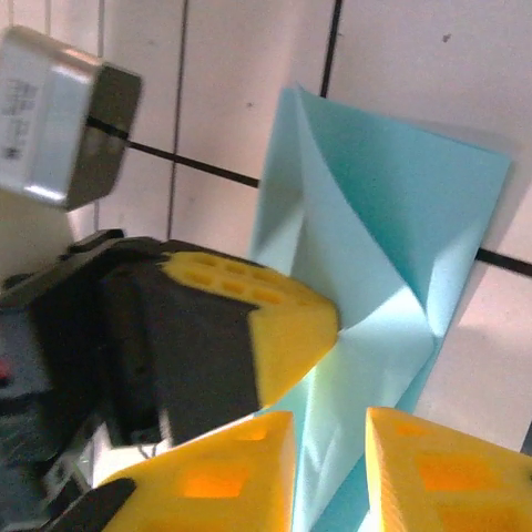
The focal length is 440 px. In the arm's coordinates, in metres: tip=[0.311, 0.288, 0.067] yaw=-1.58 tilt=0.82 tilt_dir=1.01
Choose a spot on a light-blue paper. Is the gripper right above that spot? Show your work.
Light-blue paper: pixel (377, 205)
Going straight down, the gripper lands at: (452, 371)
Gap right in the picture ≈ -0.026 m
Gap up in the picture ≈ 0.053 m
Picture right, in the arm's axes = (cos(yaw), sin(yaw)) = (cos(-1.58), sin(-1.58)) = (-0.009, -1.000)
Picture up, in the arm's axes = (-sin(yaw), cos(yaw)) = (1.000, -0.009)
Move = gap right · picture right + gap up · picture up = -0.026 · (-0.009, -1.000) + 0.053 · (1.000, -0.009) = (0.053, 0.026) m
New position = tip + move = (0.311, 0.288) + (0.053, 0.026) = (0.364, 0.314) m
Length of the move = √(0.053² + 0.026²) = 0.059 m
Lined up (within 0.02 m)? 0.059 ≥ 0.02, so no
